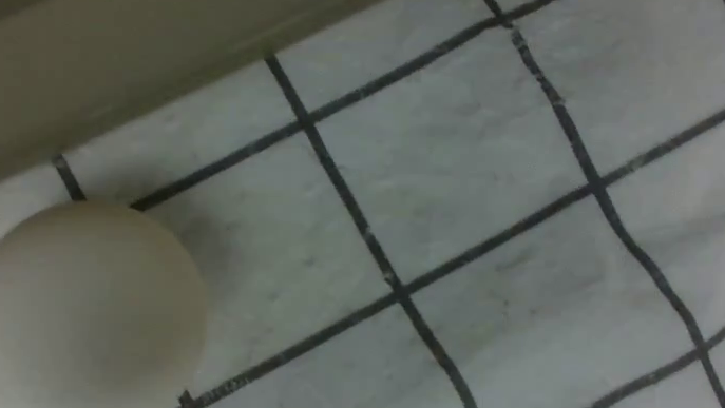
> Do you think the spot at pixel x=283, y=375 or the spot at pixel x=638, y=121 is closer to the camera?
the spot at pixel x=283, y=375
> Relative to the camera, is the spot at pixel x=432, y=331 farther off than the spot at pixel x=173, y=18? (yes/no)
yes
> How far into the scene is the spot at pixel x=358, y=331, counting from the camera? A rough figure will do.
19 cm
